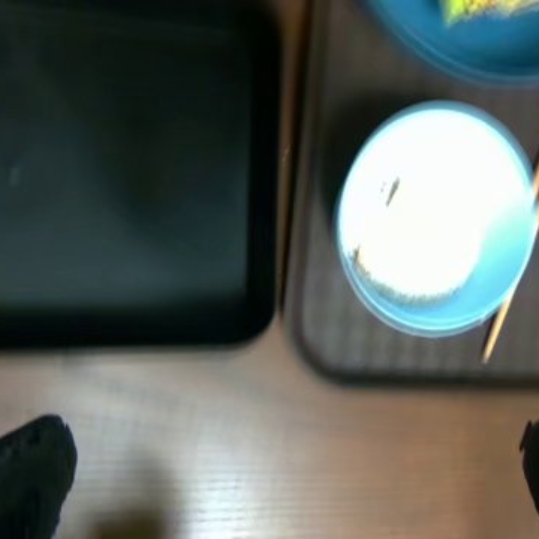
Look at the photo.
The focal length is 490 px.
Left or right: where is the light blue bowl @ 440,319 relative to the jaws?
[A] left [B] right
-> B
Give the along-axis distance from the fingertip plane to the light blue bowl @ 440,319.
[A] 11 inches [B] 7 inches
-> B
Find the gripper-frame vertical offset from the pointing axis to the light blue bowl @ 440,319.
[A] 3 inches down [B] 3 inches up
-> A
